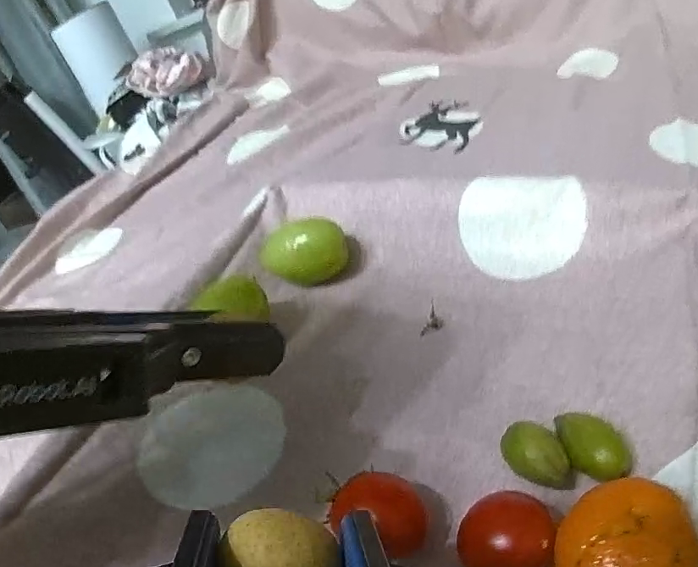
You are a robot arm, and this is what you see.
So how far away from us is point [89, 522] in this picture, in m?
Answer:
Its depth is about 0.186m.
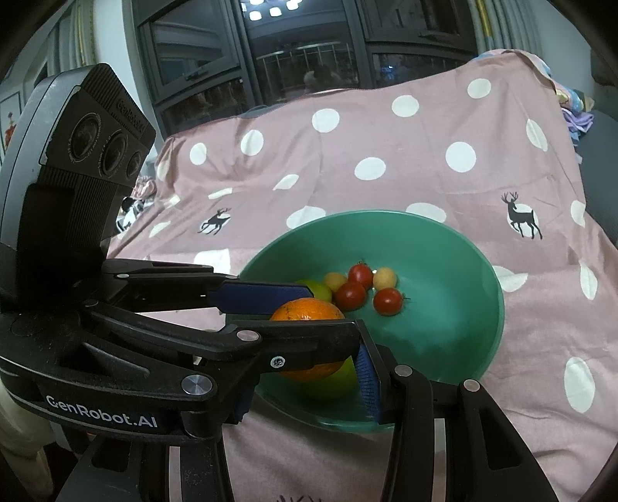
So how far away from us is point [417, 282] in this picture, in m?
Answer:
Its depth is about 0.227m.
